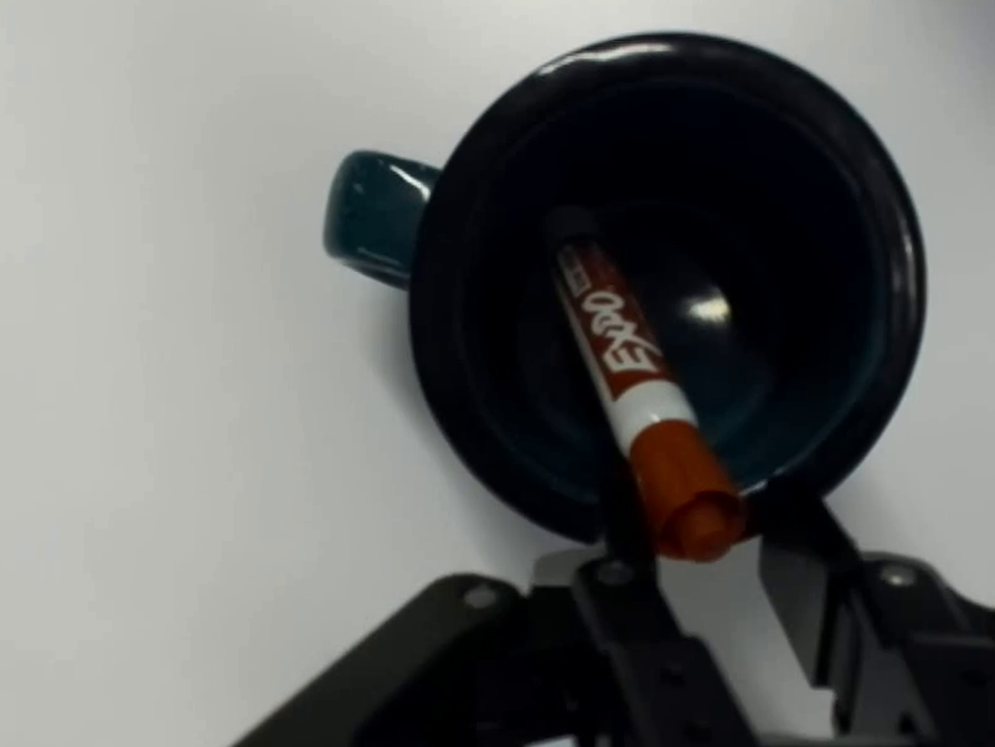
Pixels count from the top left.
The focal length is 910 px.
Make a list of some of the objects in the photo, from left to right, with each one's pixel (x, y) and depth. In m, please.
1. orange expo marker: [694, 510], 0.162 m
2. dark teal mug: [769, 241], 0.228 m

